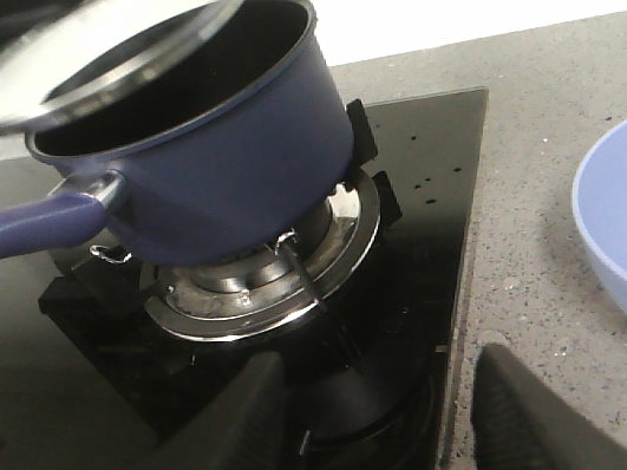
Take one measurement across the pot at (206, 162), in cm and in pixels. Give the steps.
Actual size ≈ 16.7 cm
Edges: (53, 247), (329, 74)
Size in pixels = √((329 - 53)² + (247 - 74)²) = 326 px
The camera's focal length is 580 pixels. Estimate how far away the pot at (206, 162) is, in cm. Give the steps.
Depth = focal length · actual size / size in pixels = 580 · 16.7 / 326 = 29.7 cm
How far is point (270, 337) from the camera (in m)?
0.35
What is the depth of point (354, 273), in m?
0.37
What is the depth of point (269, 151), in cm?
29.0
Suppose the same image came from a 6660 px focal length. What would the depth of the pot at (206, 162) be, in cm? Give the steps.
Depth = focal length · actual size / size in pixels = 6660 · 16.7 / 326 = 341.2 cm
